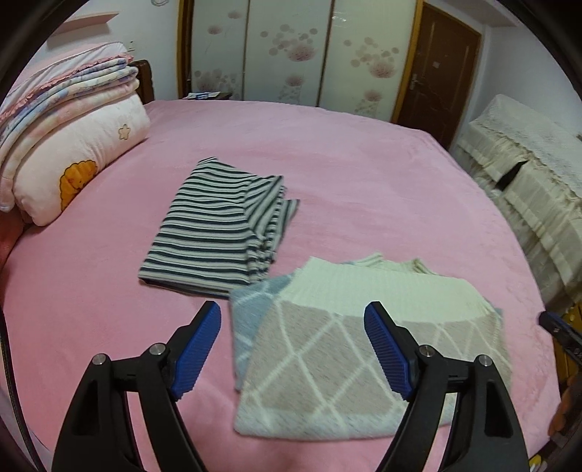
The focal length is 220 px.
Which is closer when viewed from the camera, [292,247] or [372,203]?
[292,247]

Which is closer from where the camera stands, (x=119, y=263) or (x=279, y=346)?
(x=279, y=346)

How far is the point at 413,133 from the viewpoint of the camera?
1.09 m

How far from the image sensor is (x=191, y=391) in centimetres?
21.7

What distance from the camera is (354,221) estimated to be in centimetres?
45.9

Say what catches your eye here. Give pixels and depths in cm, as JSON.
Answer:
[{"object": "striped cloth", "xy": [214, 232], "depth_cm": 36.7}, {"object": "bed", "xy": [346, 153], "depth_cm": 72.1}]

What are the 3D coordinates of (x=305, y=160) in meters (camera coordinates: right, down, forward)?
(0.048, -0.259, 0.642)

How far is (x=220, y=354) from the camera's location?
263 millimetres

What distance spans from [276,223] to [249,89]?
195.1cm

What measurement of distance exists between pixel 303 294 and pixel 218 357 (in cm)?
14.4

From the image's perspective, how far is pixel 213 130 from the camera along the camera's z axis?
807 millimetres

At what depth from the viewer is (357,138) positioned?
0.85 metres

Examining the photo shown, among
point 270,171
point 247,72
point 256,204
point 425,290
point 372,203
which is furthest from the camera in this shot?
point 247,72

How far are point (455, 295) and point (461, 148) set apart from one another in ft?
5.85

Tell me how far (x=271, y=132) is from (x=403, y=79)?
1.59 m

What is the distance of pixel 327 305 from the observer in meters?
0.29

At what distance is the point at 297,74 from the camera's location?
5.044ft

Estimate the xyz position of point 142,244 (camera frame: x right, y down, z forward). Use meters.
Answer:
(-0.285, -0.004, 0.366)
